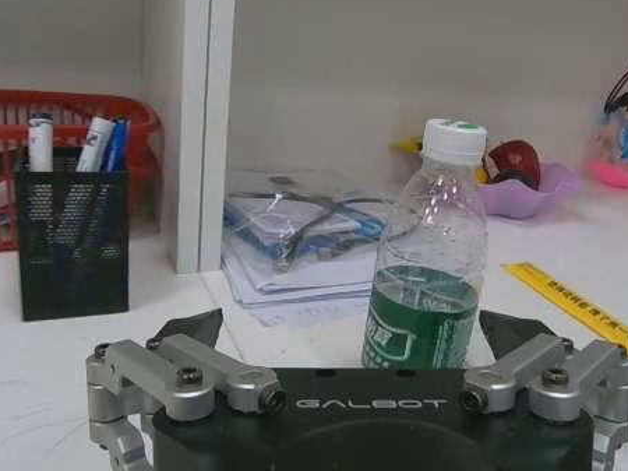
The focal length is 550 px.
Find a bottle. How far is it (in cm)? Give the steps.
Location: (433, 248)
Edges: (383, 239), (485, 255)
Span in pixels = sqrt((485 - 383)^2 + (255 - 239)^2) = 103 px
Real span: about 5.5 cm
Depth = focal length * real span / span in pixels = 550 * 5.5 / 103 = 29.4 cm
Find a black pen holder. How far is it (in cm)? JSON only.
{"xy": [73, 220], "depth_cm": 36.9}
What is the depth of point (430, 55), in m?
0.786
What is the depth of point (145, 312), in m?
0.405
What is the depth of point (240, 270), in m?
0.467
